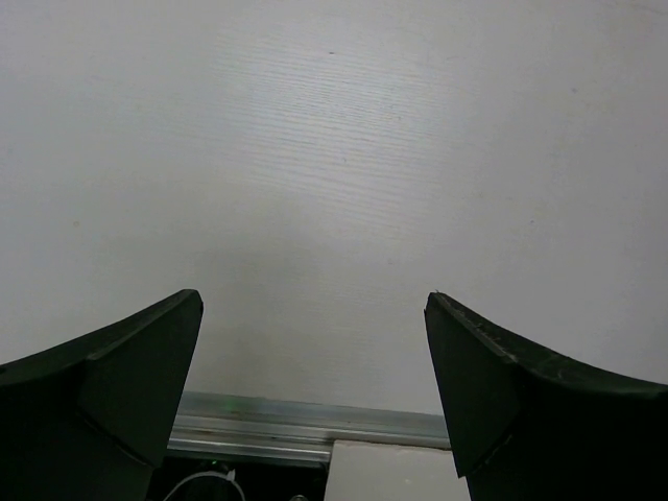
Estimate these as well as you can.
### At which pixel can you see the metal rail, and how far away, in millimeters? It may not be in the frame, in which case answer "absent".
(302, 428), 354 mm

